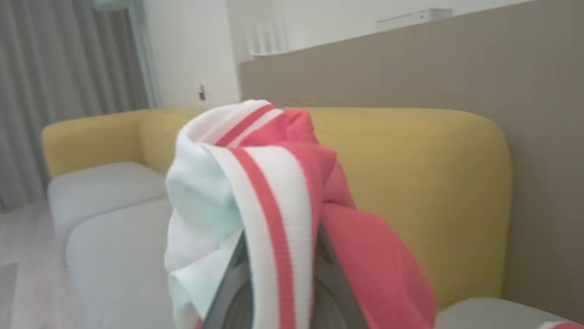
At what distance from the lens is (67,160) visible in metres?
2.325

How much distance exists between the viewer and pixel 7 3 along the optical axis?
2.722 metres

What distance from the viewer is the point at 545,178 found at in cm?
79.5

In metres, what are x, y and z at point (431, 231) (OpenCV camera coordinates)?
(0.275, 0.133, 0.702)

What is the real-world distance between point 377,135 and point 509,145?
32.4cm

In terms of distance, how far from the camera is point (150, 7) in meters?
2.725

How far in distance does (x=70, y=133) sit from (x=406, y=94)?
2213 millimetres

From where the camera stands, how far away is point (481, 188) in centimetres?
72.7

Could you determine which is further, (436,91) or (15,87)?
(15,87)

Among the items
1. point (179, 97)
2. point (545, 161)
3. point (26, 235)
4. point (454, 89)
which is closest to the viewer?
point (545, 161)

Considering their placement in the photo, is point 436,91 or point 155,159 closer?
point 436,91

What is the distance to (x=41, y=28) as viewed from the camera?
2.873m

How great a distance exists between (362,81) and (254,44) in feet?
2.711

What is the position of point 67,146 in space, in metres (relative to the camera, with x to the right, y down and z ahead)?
(-1.504, -0.121, 2.316)

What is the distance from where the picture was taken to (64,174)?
233.0 cm

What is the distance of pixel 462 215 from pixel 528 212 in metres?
0.254

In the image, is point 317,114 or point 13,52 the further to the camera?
point 13,52

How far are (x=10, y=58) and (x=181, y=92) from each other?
151.6 cm

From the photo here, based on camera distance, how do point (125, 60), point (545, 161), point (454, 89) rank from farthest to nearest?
point (125, 60), point (454, 89), point (545, 161)

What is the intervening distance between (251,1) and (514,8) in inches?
53.27

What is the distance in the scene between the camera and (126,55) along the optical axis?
10.844 ft

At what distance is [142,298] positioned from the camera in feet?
2.442

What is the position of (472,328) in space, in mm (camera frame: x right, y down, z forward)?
(297, 270, 572)
